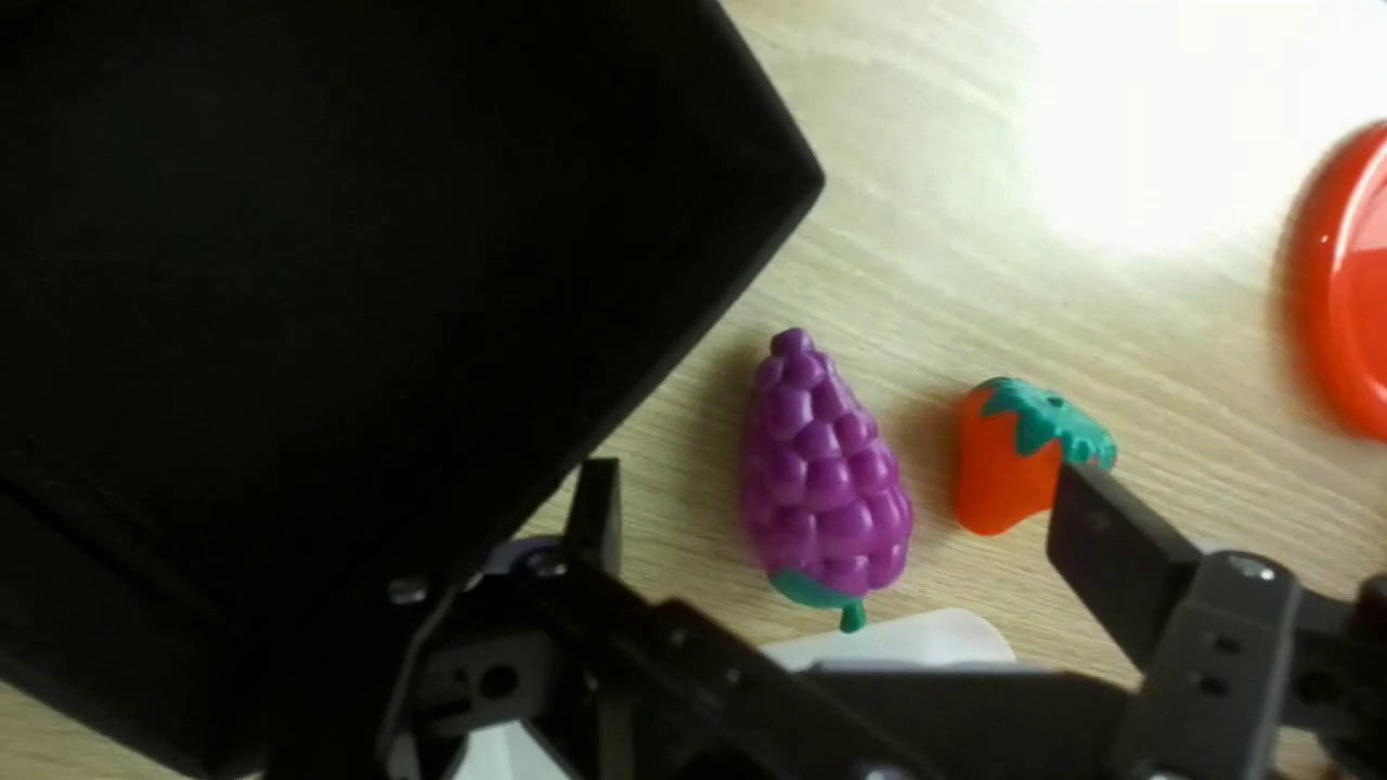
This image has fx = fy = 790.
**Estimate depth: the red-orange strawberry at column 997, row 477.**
9.3 in

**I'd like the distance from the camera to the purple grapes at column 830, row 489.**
8.1 in

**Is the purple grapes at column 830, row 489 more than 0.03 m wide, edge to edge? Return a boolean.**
true

